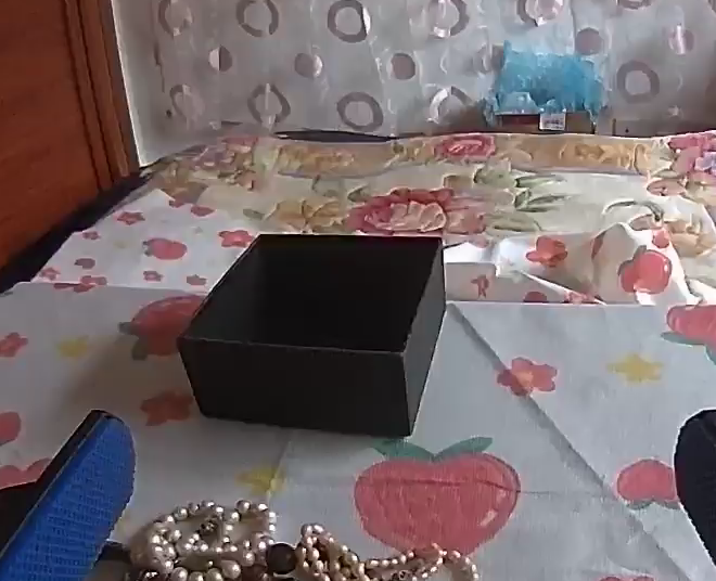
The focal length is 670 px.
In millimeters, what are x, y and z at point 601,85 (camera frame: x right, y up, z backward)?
(783, 657, -1982)

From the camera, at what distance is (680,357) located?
0.37 meters

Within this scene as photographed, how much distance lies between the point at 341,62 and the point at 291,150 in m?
0.76

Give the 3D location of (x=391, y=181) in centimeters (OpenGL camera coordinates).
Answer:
(6.9, 22.9, -139.6)

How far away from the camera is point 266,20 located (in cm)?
213.8

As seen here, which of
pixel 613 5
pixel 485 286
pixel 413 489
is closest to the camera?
pixel 413 489

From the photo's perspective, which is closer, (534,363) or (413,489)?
(413,489)

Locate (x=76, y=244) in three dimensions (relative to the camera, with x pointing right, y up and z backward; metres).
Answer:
(-0.487, 0.072, -1.081)

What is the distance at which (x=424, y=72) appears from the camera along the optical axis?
2.13 m

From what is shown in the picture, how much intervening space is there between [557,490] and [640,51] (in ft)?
6.56

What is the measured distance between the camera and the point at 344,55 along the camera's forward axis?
2.15 metres

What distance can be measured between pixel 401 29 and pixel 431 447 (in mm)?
1962

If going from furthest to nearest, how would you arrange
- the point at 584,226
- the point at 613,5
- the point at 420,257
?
the point at 613,5 → the point at 584,226 → the point at 420,257

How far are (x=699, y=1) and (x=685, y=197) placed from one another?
1.03 m

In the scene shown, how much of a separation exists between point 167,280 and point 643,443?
0.86 metres

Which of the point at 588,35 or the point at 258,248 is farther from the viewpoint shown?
the point at 588,35

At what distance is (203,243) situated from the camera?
1176 millimetres

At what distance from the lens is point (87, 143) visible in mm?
1379

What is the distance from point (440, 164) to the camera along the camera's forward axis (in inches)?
56.13

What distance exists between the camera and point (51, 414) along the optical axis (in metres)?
0.40

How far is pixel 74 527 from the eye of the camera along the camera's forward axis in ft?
0.30

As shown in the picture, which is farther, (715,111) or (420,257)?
(715,111)

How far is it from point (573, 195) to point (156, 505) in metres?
1.08
